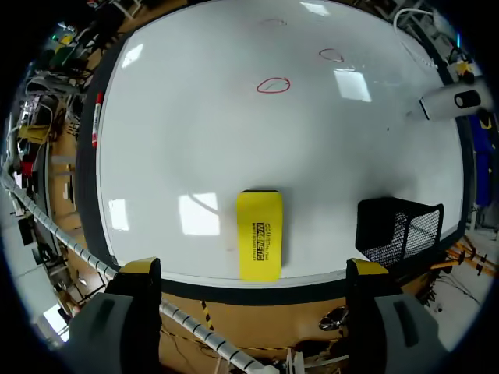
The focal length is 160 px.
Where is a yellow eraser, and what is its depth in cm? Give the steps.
Pixel: (259, 208)
Opposite edges: (238, 236), (281, 236)
Span in the image = 281 − 238 = 43 px
True span ≈ 4.7 cm
Depth = focal length × true span ÷ span in the image = 160 × 4.7 ÷ 43 = 17.5 cm
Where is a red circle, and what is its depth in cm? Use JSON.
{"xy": [260, 89], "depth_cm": 18.4}
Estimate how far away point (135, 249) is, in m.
0.222
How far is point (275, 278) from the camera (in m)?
0.175
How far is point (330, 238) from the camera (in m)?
0.192
